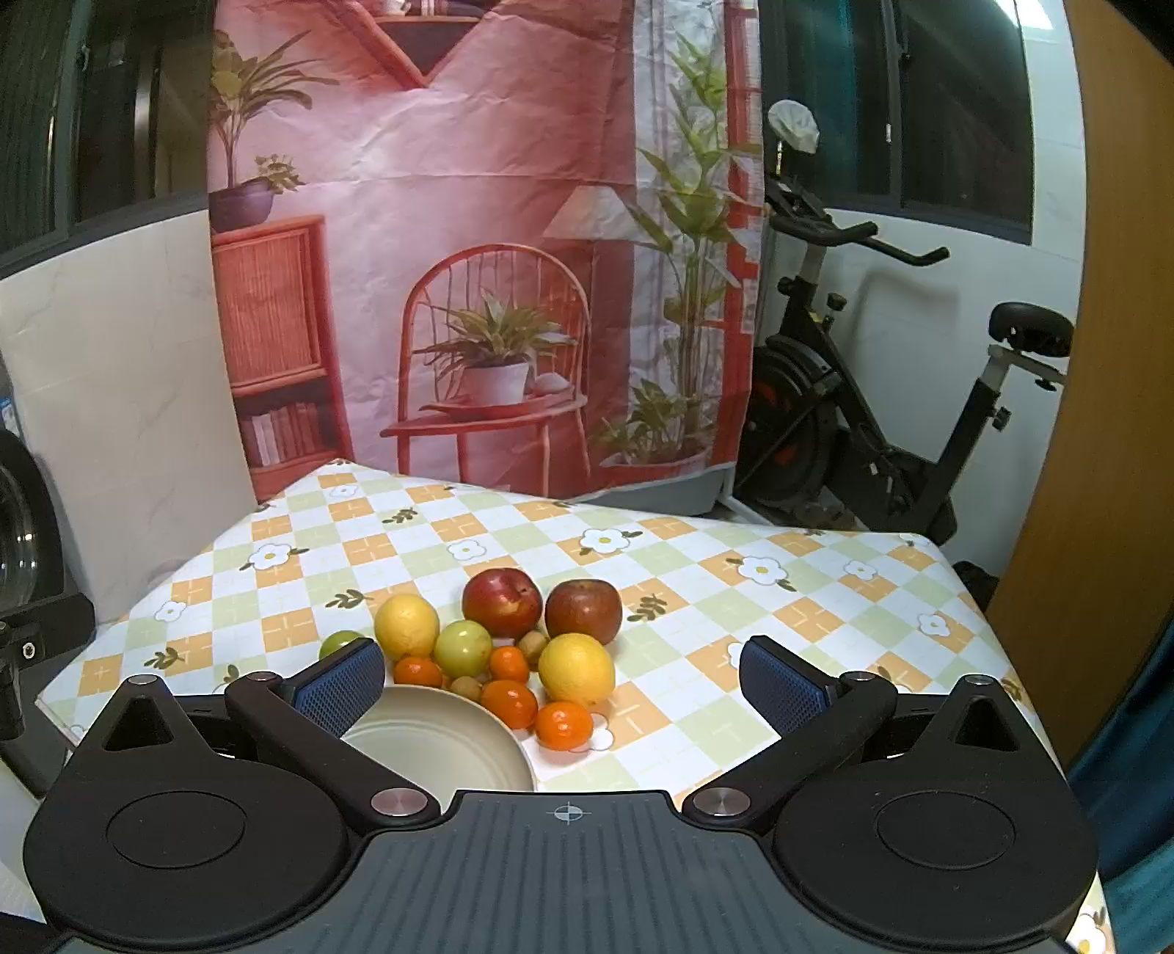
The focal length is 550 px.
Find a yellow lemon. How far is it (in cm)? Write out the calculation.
Position in the image: (577, 671)
Edges: (538, 661), (614, 676)
Size in the image = sqrt((614 - 538)^2 + (676 - 661)^2) = 77 px
Actual size ≈ 5.6 cm
Depth = focal length * actual size / size in the image = 550 * 5.6 / 77 = 40.0 cm
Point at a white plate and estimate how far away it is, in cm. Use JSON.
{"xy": [446, 743], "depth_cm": 36.2}
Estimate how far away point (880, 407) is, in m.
1.380
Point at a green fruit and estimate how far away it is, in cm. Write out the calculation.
Position in the image: (462, 650)
Edges: (453, 677), (472, 621)
Size in the image = sqrt((472 - 453)^2 + (677 - 621)^2) = 59 px
Actual size ≈ 4.7 cm
Depth = focal length * actual size / size in the image = 550 * 4.7 / 59 = 43.8 cm
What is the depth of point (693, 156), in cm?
103.4
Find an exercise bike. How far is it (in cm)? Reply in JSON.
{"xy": [813, 435], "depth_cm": 134.1}
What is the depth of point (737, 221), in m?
1.161
